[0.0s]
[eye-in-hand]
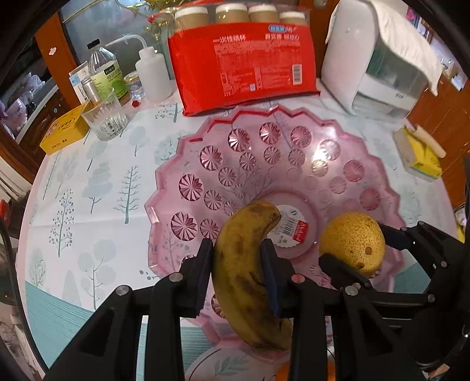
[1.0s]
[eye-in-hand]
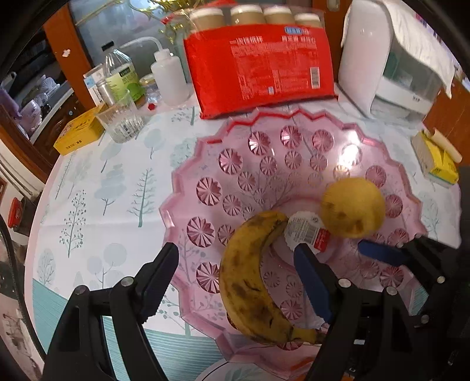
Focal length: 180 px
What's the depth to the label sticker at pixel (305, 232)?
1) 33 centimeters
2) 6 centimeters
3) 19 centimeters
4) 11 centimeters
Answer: 3)
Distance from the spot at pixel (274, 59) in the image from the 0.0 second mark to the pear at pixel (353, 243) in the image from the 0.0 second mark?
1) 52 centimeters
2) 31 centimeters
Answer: 2)
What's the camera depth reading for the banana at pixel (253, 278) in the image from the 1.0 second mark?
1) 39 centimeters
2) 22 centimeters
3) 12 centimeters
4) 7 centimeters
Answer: 3)
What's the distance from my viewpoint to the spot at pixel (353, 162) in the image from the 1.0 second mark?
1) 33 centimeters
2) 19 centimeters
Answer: 2)
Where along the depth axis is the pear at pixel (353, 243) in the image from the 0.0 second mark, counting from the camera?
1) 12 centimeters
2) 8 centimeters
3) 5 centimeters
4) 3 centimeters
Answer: 1)
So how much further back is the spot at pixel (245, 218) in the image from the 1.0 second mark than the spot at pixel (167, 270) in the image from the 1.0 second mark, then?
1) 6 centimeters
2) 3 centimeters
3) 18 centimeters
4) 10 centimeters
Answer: 4)
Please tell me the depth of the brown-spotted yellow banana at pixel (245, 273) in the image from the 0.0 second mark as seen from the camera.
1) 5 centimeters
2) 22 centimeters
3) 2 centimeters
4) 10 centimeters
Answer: 4)
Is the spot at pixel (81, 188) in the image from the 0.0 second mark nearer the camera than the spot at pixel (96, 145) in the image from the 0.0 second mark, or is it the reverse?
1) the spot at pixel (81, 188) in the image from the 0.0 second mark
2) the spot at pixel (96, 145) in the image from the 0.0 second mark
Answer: 1)
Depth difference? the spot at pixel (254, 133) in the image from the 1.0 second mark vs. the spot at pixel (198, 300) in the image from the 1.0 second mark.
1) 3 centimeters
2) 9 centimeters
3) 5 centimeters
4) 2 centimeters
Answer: 2)
